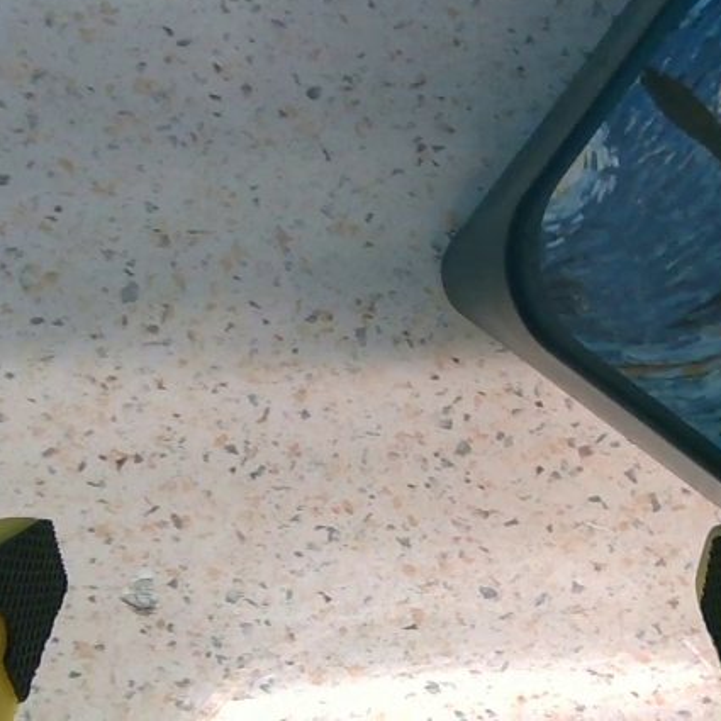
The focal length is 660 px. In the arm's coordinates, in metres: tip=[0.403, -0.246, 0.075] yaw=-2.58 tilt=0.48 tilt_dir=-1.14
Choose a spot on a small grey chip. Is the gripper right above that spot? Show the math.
Small grey chip: at (141, 594)
Going straight down, the gripper lands at: (359, 459)
Error right in the picture ≈ -0.051 m
Error up in the picture ≈ -0.033 m
Picture right, in the arm's axes = (cos(yaw), sin(yaw)) = (cos(-2.58), sin(-2.58)) = (-0.846, -0.533)
Picture up, in the arm's axes = (-sin(yaw), cos(yaw)) = (0.533, -0.846)
Move = error right · picture right + error up · picture up = -0.051 · (-0.846, -0.533) + (-0.033) · (0.533, -0.846) = (0.026, 0.055) m
New position = tip + move = (0.403, -0.246) + (0.026, 0.055) = (0.429, -0.191) m
Distance to move = √(0.026² + 0.055²) = 0.061 m
Lined up (within 0.02 m)? 0.061 ≥ 0.02, so no
